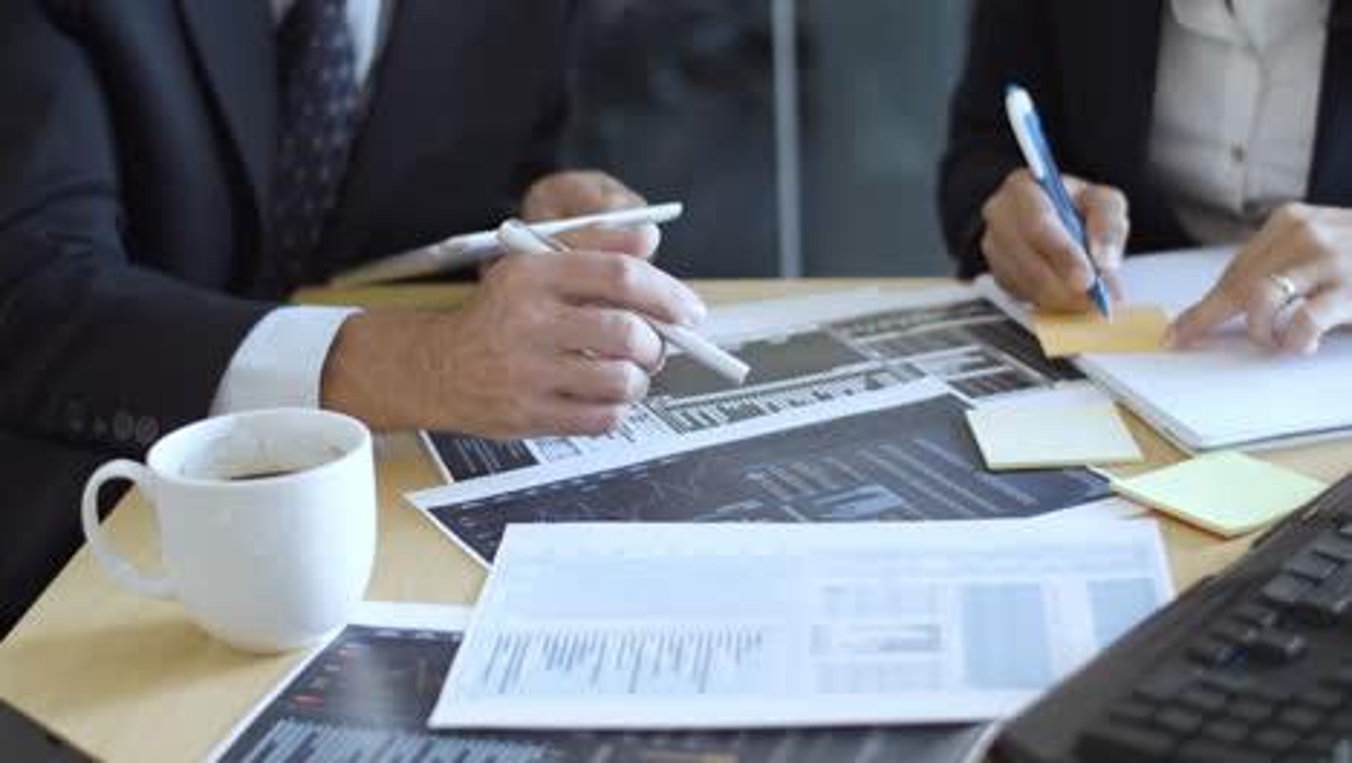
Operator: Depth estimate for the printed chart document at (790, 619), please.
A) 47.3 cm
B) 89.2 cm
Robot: B) 89.2 cm
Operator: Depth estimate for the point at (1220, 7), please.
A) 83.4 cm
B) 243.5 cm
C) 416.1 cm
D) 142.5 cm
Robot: D) 142.5 cm
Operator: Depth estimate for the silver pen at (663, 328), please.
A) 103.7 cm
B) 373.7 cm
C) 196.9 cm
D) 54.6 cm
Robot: A) 103.7 cm
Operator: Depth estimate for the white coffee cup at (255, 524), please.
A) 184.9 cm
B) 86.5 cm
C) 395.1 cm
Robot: B) 86.5 cm
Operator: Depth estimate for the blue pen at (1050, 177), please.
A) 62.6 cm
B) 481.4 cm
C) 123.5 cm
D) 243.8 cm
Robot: C) 123.5 cm
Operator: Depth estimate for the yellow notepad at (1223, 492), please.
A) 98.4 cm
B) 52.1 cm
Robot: A) 98.4 cm
